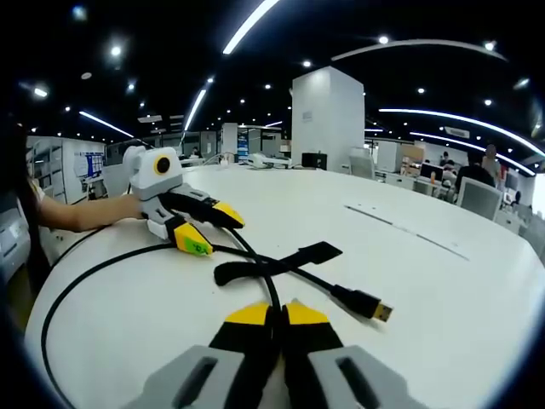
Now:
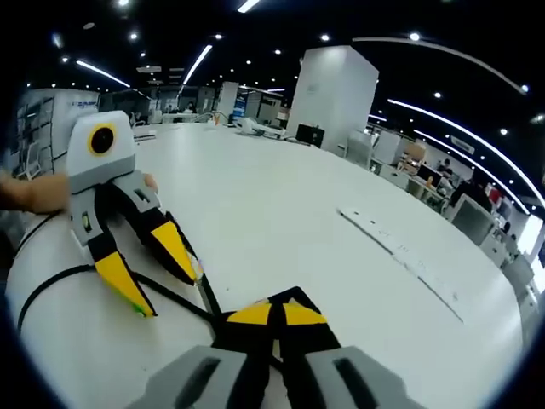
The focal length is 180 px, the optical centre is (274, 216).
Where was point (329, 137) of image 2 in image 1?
[332, 159]
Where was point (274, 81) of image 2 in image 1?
[270, 115]
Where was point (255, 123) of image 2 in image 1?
[264, 157]
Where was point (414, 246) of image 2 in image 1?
[413, 219]
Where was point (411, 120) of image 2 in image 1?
[405, 124]
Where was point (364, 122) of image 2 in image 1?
[362, 137]
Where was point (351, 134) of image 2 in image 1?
[352, 152]
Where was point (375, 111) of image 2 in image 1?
[369, 124]
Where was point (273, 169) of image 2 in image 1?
[289, 188]
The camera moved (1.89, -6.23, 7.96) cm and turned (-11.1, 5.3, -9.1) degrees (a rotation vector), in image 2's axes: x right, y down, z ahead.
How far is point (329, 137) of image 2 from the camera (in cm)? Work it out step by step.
In image 1: (332, 159)
Lens distortion: too large to triangulate
Depth by eye ≈ 242.0 cm
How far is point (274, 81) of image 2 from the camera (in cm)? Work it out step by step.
In image 1: (270, 115)
Lens distortion: too large to triangulate
Depth by eye ≈ 432.4 cm
